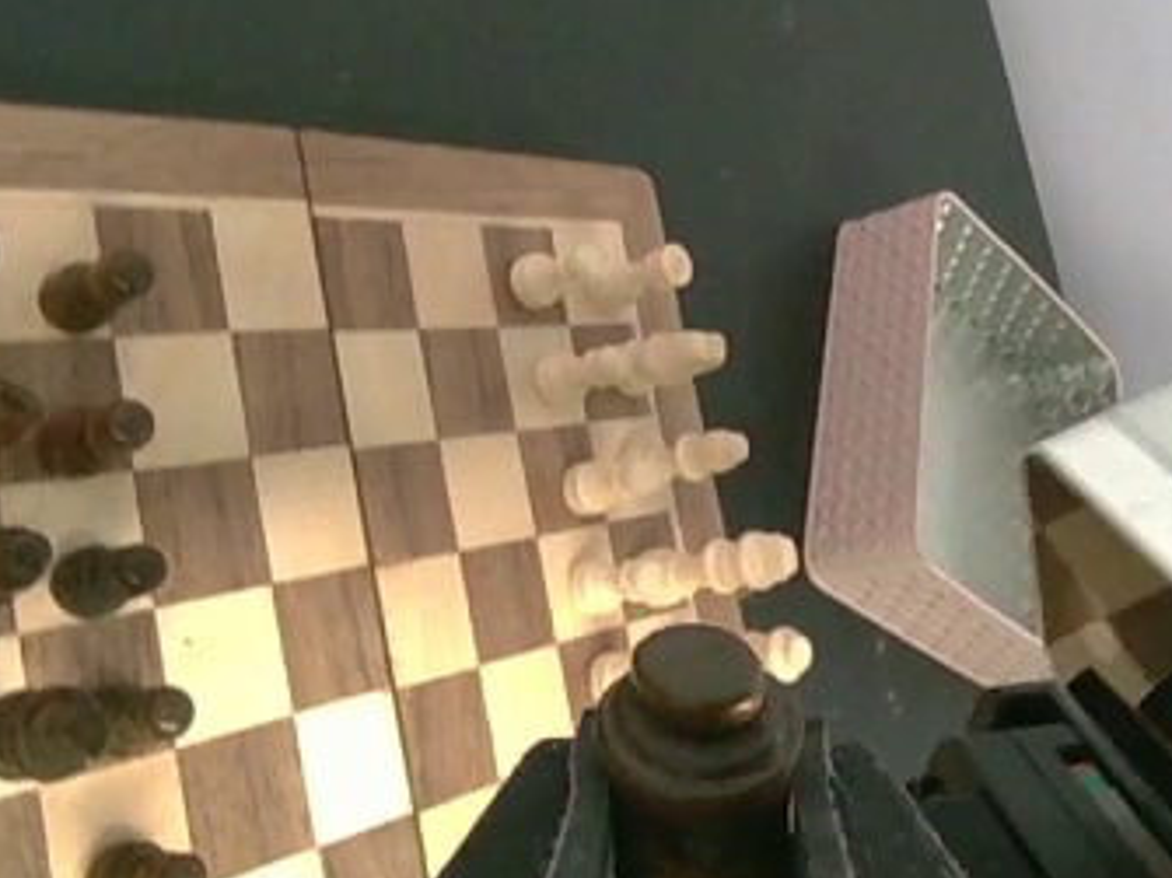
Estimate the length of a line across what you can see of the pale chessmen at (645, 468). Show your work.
Actual size ≈ 5.5 cm
Edges: (564, 497), (742, 434)
Size in pixels = sqrt((742 - 564)^2 + (497 - 434)^2) = 189 px
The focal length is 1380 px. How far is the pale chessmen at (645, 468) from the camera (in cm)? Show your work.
Depth = focal length * actual size / size in pixels = 1380 * 5.5 / 189 = 40.2 cm
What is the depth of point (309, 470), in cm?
33.7
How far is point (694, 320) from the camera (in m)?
0.51
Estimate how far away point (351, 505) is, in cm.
34.3
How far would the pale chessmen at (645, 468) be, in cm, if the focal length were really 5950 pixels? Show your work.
Depth = focal length * actual size / size in pixels = 5950 * 5.5 / 189 = 173.1 cm
